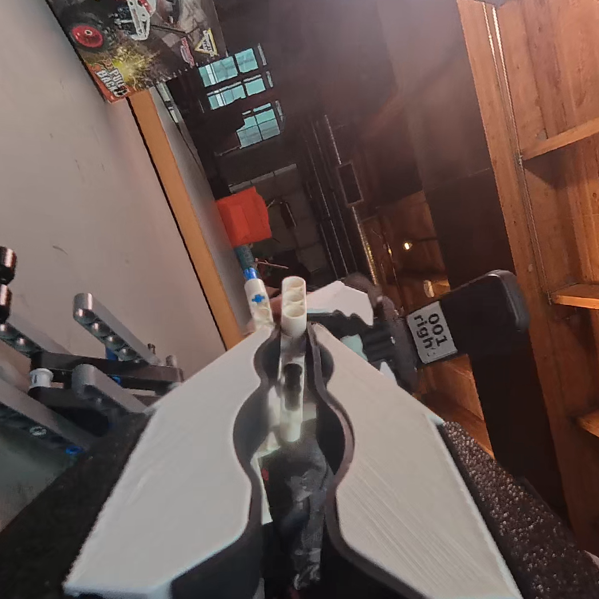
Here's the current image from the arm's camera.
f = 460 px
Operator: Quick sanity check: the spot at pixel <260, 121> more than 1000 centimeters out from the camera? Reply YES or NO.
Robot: NO
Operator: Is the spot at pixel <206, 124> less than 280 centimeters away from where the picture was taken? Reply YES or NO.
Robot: NO
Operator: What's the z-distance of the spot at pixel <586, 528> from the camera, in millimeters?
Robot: 4199 millimeters
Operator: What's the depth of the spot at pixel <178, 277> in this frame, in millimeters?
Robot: 579 millimeters
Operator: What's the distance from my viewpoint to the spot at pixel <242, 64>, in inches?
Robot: 195.4 inches
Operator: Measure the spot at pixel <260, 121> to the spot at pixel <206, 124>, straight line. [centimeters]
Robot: 64.6 centimeters
